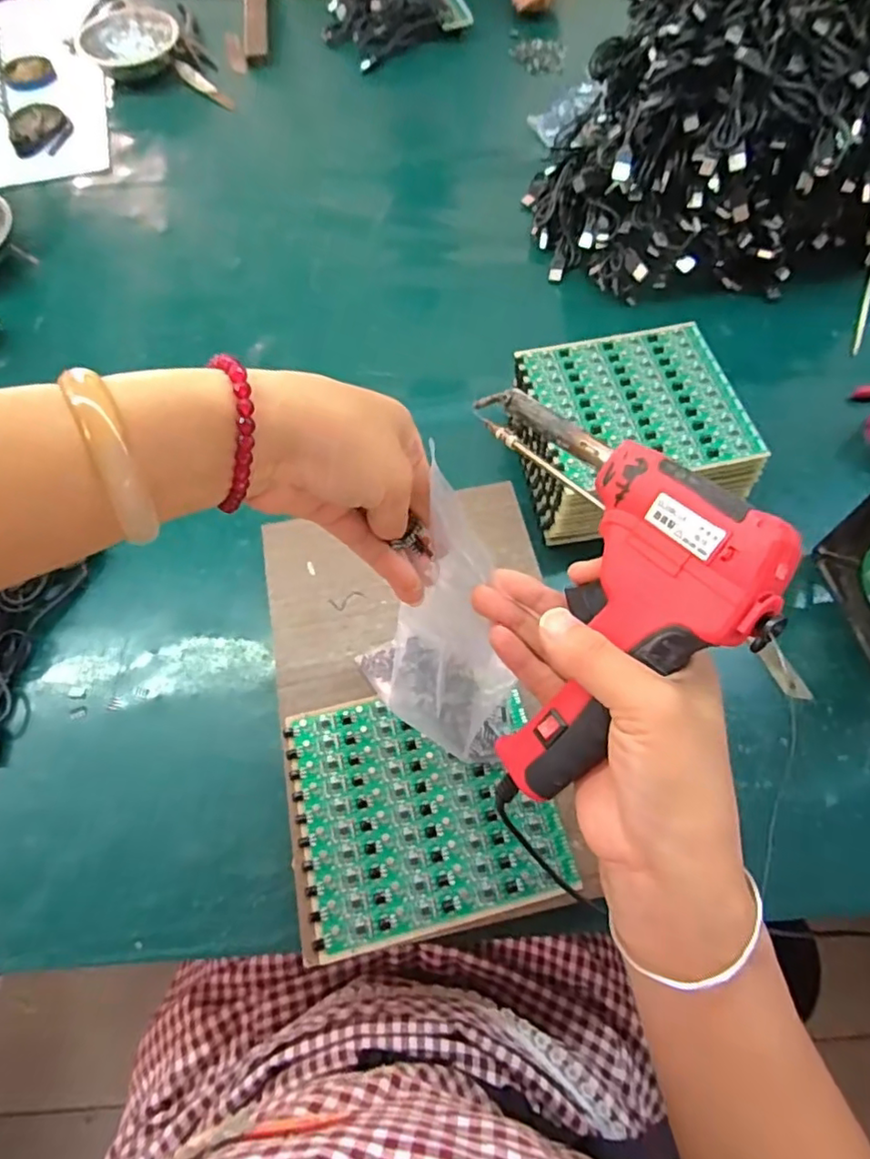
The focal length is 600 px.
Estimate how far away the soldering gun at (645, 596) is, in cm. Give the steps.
Edges: (528, 395), (530, 798)
Actual size ≈ 18.0 cm
Apparent size = √((530 − 528)² + (798 − 395)²) = 403 px
Distance = focal length × actual size ÷ apparent size = 600 × 18.0 ÷ 403 = 26.8 cm
